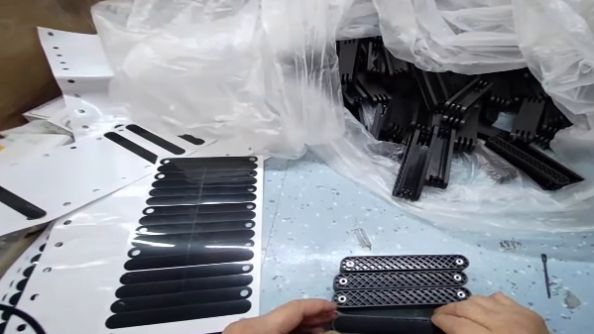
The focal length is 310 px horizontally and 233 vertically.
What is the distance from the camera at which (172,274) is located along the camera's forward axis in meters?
0.373

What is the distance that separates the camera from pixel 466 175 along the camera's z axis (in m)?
0.430

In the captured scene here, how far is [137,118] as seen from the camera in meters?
0.486

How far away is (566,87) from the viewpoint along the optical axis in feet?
0.953

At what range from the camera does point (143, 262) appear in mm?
381

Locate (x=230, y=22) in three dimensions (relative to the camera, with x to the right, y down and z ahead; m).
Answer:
(-0.082, -0.246, 0.414)

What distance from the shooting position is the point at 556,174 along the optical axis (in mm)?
385

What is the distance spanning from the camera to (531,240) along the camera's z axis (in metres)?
0.350

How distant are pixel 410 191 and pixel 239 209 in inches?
9.05

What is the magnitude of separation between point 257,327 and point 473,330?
6.43 inches

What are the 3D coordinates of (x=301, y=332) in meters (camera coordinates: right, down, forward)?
(0.006, 0.207, 0.301)

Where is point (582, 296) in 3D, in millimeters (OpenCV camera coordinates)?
(312, 190, 298)

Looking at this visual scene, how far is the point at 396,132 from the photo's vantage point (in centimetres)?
44.5

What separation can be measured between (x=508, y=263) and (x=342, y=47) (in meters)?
0.547

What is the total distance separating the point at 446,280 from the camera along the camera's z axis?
0.985 feet

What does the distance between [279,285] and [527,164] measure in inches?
15.59
